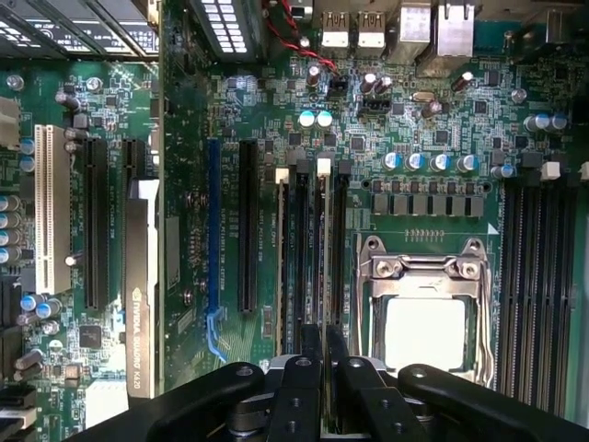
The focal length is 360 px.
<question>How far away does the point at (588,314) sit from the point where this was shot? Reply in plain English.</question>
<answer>Its depth is about 7.9 inches.</answer>
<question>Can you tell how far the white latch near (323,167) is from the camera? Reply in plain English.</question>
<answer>It's 7.0 inches away.</answer>
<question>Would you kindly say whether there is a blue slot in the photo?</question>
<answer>Yes, there is.</answer>
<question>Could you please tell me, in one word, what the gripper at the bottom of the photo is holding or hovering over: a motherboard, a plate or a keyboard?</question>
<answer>Motherboard</answer>
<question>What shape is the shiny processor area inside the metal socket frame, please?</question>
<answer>Roughly square</answer>
